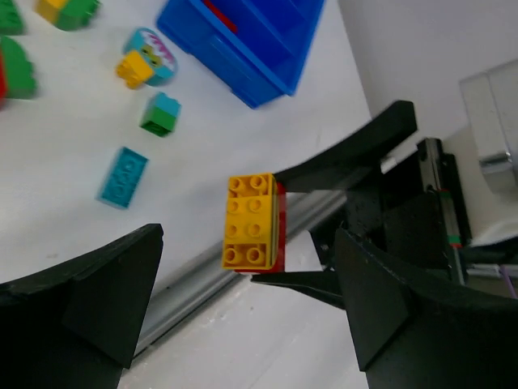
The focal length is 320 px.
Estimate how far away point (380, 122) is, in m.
0.185
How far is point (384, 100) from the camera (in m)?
0.779
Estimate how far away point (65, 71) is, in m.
0.337
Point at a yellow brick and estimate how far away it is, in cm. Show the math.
Position in the image: (133, 69)
Edges: (123, 78), (144, 61)
Span in pixels = sqrt((144 - 123)**2 + (78 - 61)**2) = 27 px
Physical span ~ 3.2 cm
Distance = focal length * physical span / span in pixels = 320 * 3.2 / 27 = 37.9 cm
